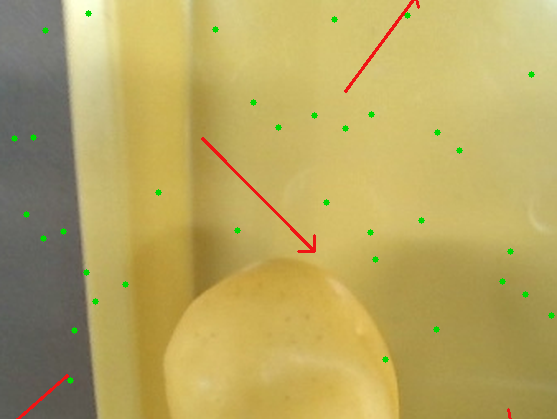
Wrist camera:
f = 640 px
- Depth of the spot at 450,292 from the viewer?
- about 8.4 inches
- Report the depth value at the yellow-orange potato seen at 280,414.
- about 5.1 inches
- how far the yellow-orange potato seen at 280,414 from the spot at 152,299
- about 3.9 inches
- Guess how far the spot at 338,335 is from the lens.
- about 5.4 inches
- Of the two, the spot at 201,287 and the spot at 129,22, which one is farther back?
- the spot at 201,287
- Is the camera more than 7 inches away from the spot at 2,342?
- yes
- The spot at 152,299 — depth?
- about 8.6 inches
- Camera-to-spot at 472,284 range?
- about 8.3 inches
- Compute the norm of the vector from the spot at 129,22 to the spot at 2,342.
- about 5.2 inches
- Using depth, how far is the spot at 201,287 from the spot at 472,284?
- about 3.7 inches
